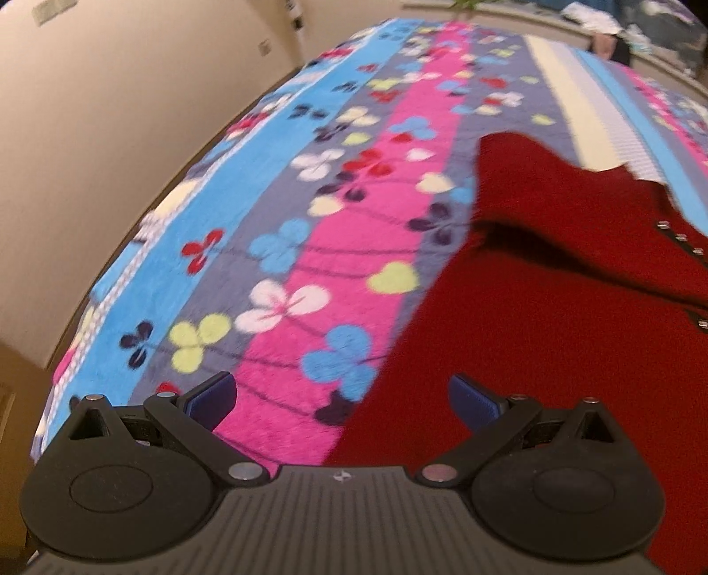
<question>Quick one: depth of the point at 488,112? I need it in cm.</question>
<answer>~46.4 centimeters</answer>
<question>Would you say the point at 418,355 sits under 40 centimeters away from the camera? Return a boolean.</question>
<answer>true</answer>
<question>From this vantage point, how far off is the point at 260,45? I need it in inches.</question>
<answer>~55.4 inches</answer>
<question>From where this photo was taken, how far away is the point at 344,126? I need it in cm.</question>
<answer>~47.6 centimeters</answer>
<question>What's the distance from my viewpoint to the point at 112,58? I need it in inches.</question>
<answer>~29.3 inches</answer>
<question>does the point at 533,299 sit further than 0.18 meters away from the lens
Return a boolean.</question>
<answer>true</answer>
